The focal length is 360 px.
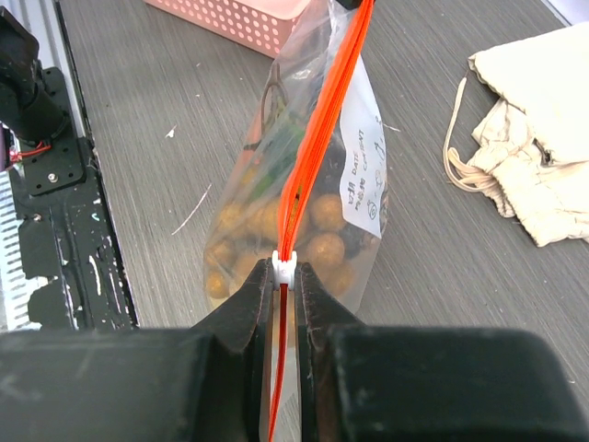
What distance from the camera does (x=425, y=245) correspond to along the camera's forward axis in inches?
16.47

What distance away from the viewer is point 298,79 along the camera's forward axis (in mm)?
204

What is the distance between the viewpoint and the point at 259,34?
49.0cm

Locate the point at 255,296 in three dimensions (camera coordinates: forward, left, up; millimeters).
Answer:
(101, 10, -20)

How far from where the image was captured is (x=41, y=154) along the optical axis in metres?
0.459

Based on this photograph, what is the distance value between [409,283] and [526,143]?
0.699ft

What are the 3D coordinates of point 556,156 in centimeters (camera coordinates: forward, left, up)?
(39.6, -29.6, 7.7)

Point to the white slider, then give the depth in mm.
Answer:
[286,267], 136 mm

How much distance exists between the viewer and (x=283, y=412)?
1.178 feet

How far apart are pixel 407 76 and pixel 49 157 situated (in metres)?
0.491

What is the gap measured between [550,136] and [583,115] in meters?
0.050

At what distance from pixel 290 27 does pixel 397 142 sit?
0.650ft

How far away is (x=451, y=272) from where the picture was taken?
16.01 inches

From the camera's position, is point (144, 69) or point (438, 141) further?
point (144, 69)

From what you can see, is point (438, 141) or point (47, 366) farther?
point (438, 141)

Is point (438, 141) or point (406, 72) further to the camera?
point (406, 72)

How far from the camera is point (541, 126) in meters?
0.411

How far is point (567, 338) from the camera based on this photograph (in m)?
0.379
